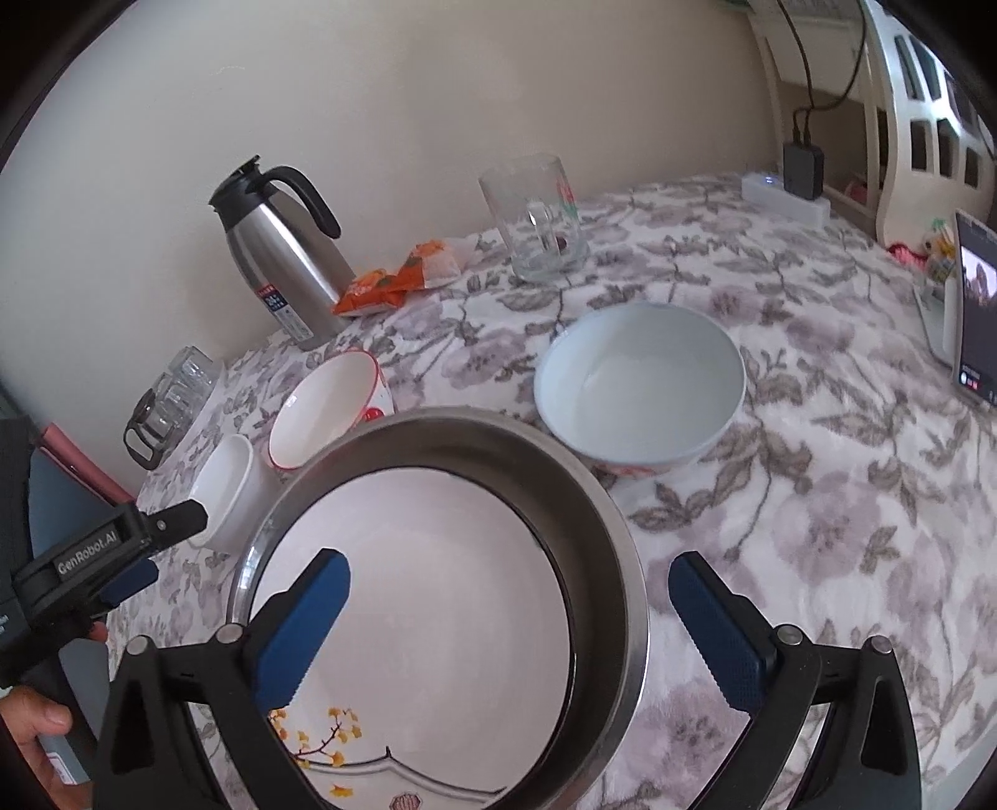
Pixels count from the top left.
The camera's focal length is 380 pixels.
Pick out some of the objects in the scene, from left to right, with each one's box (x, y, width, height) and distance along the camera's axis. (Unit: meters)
white bowl: [189, 434, 92, 121], 0.327 m
stainless steel basin: [227, 408, 421, 402], 0.145 m
white plate: [253, 468, 319, 342], 0.150 m
white bowl with red rim: [267, 350, 128, 121], 0.317 m
orange snack packet: [333, 240, 141, 77], 0.398 m
clear glass mug: [479, 154, 110, 127], 0.291 m
white bowl: [534, 302, 212, 173], 0.218 m

